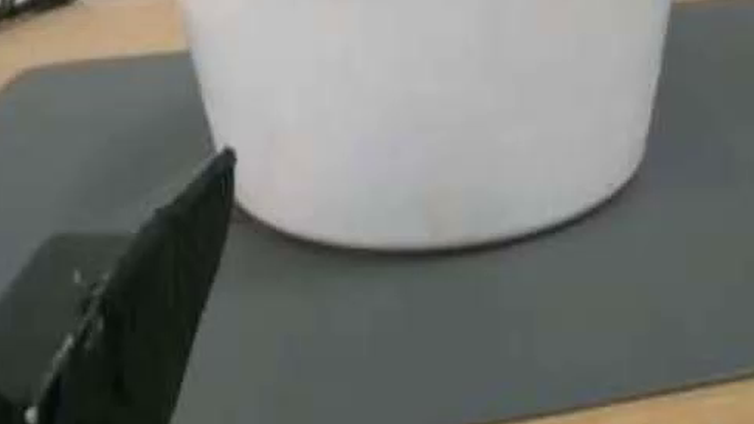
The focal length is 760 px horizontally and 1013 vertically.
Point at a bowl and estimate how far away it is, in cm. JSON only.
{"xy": [422, 73], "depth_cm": 23.9}
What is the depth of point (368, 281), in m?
0.256
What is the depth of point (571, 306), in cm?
23.8
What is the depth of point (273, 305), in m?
0.248
